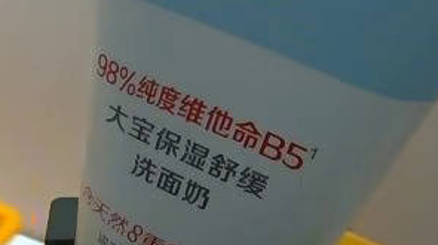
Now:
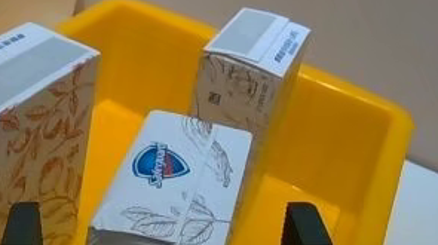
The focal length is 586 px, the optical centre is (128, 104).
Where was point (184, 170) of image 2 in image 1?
out of view
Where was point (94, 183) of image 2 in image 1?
out of view
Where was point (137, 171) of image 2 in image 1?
out of view
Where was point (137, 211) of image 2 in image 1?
out of view
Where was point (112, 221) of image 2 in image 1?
out of view
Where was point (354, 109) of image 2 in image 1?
out of view
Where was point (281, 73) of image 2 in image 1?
out of view
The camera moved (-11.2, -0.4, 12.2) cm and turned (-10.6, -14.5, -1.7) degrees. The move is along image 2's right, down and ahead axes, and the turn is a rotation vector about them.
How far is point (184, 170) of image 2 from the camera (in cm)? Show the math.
Same point in image 1: out of view, so can't triangulate
Depth by eye: about 16.7 cm
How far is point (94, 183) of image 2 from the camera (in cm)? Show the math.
Same point in image 1: out of view, so can't triangulate
Depth by eye: about 31.2 cm
